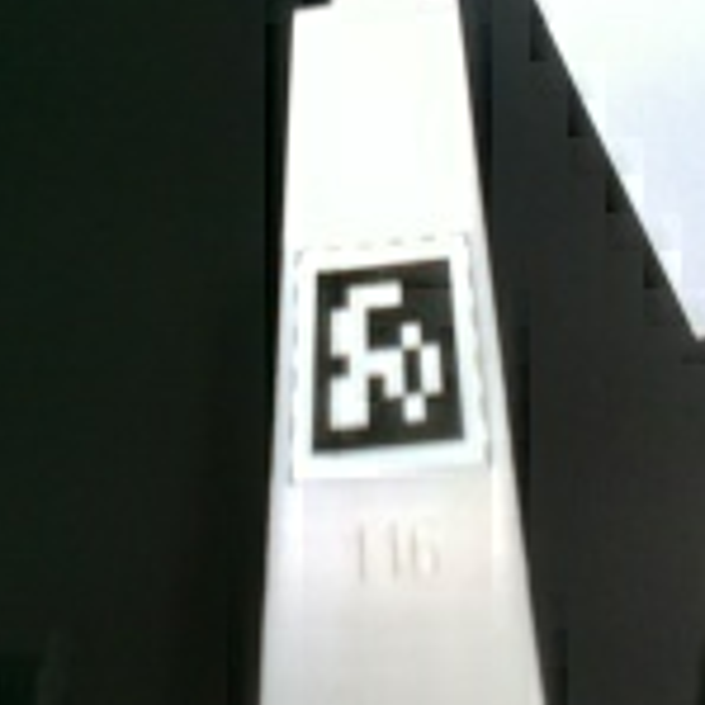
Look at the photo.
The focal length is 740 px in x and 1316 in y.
1. What distance is point <115, 484> from the camera at?
139 mm
2. Now find how far point <87, 262> is from point <612, 238>.
113 mm
3. Say whether point <612, 238> is located less than 300 mm from the camera that shot this.
yes
4. Report the point-to-point distance between point <645, 617> and point <333, 35>.
77 mm
5. Range to point <7, 399>?
151 mm
6. closest to cam between point <518, 182> and point <645, 617>?
point <645, 617>
7. Camera distance of point <87, 262>?
166 mm
8. Compute the depth of point <333, 35> in camera coordinates.
136 mm
